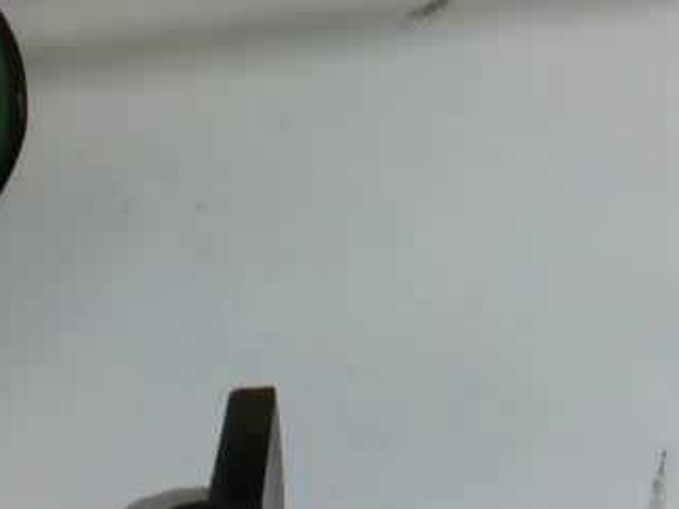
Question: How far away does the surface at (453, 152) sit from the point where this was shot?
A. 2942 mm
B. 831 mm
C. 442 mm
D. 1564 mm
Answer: C

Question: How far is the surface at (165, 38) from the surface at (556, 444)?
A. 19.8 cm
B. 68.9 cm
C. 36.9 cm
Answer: A

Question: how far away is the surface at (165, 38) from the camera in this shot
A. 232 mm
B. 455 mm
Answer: B

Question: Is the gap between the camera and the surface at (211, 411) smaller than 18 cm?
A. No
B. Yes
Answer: A

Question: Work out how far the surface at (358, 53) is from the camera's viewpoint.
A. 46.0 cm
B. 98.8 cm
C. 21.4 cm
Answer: A

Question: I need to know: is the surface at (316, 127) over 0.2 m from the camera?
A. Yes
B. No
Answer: A

